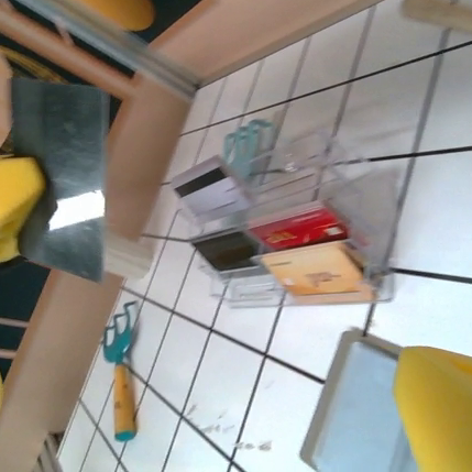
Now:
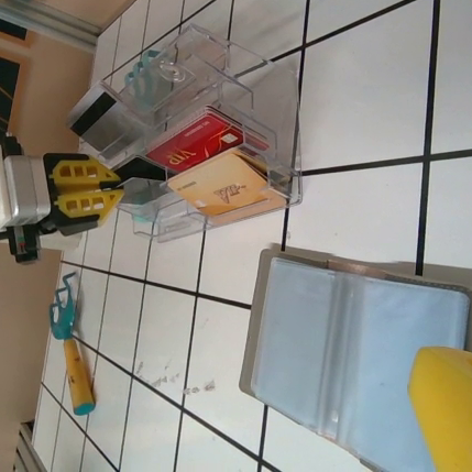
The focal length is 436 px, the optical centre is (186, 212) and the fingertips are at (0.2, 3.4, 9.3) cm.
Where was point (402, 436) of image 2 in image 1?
out of view
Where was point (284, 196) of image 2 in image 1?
[373, 290]
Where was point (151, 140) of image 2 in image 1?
[255, 217]
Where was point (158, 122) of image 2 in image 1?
[263, 201]
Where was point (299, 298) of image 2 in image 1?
[378, 387]
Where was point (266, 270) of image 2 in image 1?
[345, 351]
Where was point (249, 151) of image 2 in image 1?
[351, 246]
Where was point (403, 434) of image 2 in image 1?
out of view
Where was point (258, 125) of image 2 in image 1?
[363, 225]
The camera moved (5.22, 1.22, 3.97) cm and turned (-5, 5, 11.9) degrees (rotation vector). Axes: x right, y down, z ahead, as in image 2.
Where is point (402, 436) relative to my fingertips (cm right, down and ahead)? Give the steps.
In image 1: out of view, so can't triangulate
Depth ≈ 21.0 cm
Right of the camera = (x - centre x) × depth / focal length = (402 - 186) × 21.0 / 436 = 10.4 cm
Down from the camera = (y - centre y) × depth / focal length = (436 - 212) × 21.0 / 436 = 10.8 cm
Offset = (right, down, depth) - fingertips = (10.4, 10.8, 21.0) - (0.2, 3.4, 9.3) = (10.2, 7.4, 11.7) cm
Between the fingers? no
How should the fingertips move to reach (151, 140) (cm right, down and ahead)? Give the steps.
In image 1: (255, 217)
Lens distortion: small
Without the rotation = (255, 217) rotated by (5, -5, -11.9) degrees = (213, 169)
Disparity in x = 213 - 151 = 62 px
Pixels from centre = 213 - 186 = 27 px
Depth = (focal length × move right - pixels from centre × move ahead) / disparity = (436 × 5.22 - 27 × 3.97) / 62 = (2275.92 - 107.19) / 62 = 2168.73 / 62 = 35.0 cm
Right of the camera = (x - centre x) × depth / focal length = (151 - 186) × 35.0 / 436 = -2.8 cm
Down from the camera = (y - centre y) × depth / focal length = (140 - 212) × 35.0 / 436 = -5.8 cm
Offset = (right, down, depth) - fingertips = (-2.8, -5.8, 35.0) - (0.2, 3.4, 9.3) = (-3.0, -9.2, 25.7) cm
Between the fingers? no
